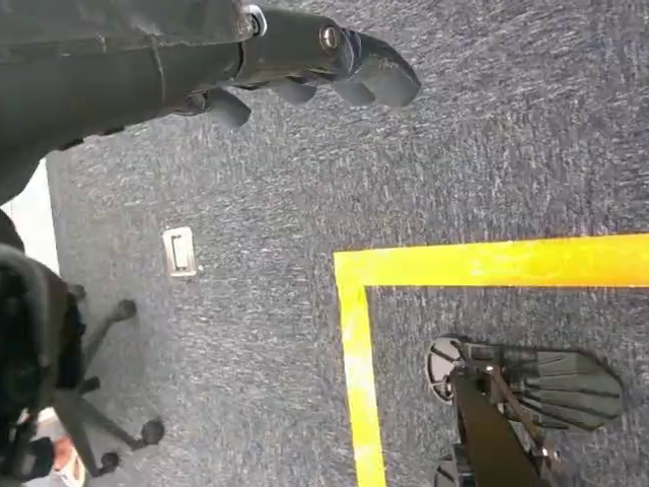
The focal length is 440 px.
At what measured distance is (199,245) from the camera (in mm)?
877

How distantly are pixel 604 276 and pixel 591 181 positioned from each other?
0.106m

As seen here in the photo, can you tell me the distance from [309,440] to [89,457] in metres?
0.686

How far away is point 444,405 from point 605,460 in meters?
0.190

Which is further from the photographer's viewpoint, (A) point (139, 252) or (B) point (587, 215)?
(A) point (139, 252)

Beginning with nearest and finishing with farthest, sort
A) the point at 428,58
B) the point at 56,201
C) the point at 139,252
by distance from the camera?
the point at 428,58 → the point at 139,252 → the point at 56,201

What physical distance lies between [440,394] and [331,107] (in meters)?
0.446

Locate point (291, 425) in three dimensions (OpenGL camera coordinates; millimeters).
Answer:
(-59, -327, -774)

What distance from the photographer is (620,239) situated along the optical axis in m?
0.472

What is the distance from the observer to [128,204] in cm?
100.9

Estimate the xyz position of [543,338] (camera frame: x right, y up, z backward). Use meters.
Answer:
(0.261, -0.114, -0.524)

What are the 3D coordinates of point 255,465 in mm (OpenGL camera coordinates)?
(-136, -434, -840)

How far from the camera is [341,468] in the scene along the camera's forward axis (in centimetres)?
72.0

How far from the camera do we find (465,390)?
464mm

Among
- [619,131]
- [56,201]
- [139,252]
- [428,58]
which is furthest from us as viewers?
[56,201]

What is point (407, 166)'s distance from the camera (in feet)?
1.986

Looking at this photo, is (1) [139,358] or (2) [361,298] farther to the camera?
(1) [139,358]

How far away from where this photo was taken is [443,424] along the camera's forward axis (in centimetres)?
60.9

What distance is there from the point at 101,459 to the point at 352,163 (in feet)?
3.496

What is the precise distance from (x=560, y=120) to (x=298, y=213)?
0.396 m

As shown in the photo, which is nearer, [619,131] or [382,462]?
[619,131]

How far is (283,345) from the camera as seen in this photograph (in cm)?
77.0

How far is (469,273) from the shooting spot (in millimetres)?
569
